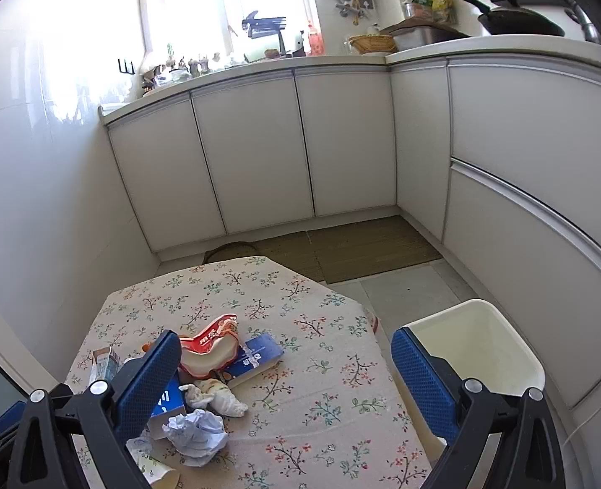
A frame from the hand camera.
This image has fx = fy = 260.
### Range to pixel column 423, row 234? Answer in a sentence.
It's roughly 41.4 in from the lens.

### Please determine how far apart pixel column 307, row 329 and pixel column 249, row 401 are. Answer in a sentence.
I'd say 6.0 in.

### please estimate depth for pixel column 173, row 252
Tell me briefly.
About 45.5 in.

### What's the depth to pixel column 307, row 329? Tell me briefly.
16.0 in, roughly.

### Let me know the depth of pixel column 249, row 401. Answer in a sentence.
I'd say 11.9 in.

### Is pixel column 146, row 314 further away from the camera than pixel column 385, row 429? True or false?
True

### Can you measure pixel column 173, row 252 to pixel column 146, row 314? Tell me briefly.
Estimated: 29.8 in.

### Camera distance of pixel column 430, row 264? Tell me briefly.
Looks like 35.6 in.

